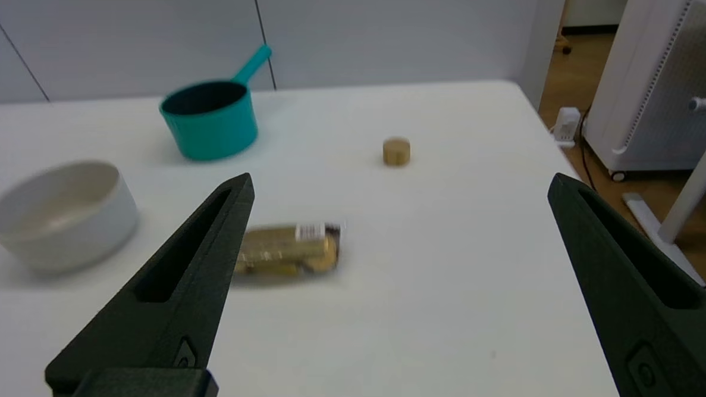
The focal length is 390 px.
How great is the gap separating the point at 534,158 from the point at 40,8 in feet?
2.464

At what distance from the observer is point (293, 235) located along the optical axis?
1.113 feet

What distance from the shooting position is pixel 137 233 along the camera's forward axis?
0.406 m

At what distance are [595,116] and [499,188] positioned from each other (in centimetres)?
148.1

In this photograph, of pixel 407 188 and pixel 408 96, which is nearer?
pixel 407 188

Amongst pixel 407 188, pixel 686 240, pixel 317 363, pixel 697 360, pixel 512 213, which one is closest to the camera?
pixel 697 360

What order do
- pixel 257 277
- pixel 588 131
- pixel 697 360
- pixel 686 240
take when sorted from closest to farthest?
pixel 697 360 < pixel 257 277 < pixel 686 240 < pixel 588 131

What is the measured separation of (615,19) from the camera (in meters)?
2.782

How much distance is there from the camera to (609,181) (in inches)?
58.71

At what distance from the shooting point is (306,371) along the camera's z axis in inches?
10.88

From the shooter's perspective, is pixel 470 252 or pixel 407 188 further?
pixel 407 188

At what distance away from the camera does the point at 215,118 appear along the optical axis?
468mm

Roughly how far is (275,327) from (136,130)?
1.449ft

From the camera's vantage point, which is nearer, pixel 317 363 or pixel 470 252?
pixel 317 363

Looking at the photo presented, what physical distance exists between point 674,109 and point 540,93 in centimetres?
100.9

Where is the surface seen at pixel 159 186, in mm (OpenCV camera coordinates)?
(-231, -14, 470)

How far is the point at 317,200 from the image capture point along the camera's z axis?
16.79 inches

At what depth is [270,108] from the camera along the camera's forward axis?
624 mm

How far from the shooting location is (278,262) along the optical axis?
13.03 inches

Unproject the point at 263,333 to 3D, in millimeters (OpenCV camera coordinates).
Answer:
(-70, 106, 303)

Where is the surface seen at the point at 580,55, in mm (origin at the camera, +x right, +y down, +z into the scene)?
(1523, -956, 2540)

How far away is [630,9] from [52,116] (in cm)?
166.3
